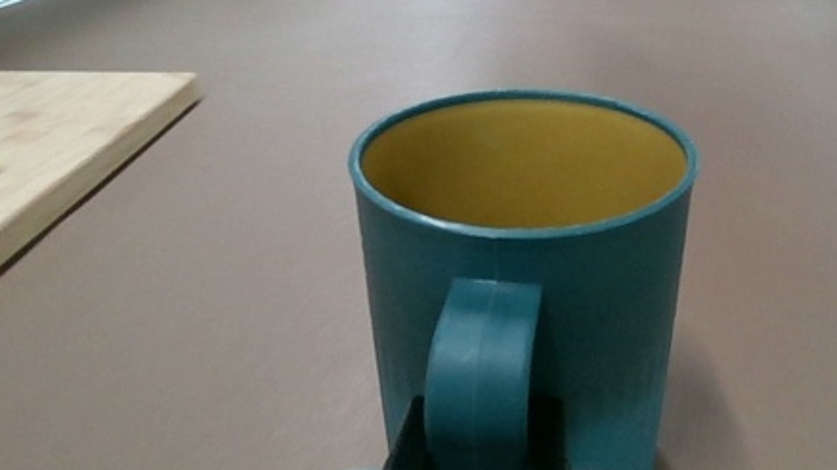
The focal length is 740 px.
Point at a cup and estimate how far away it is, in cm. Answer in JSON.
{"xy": [522, 211], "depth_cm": 21.2}
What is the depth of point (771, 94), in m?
0.517
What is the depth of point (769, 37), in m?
0.668
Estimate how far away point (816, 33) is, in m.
0.688
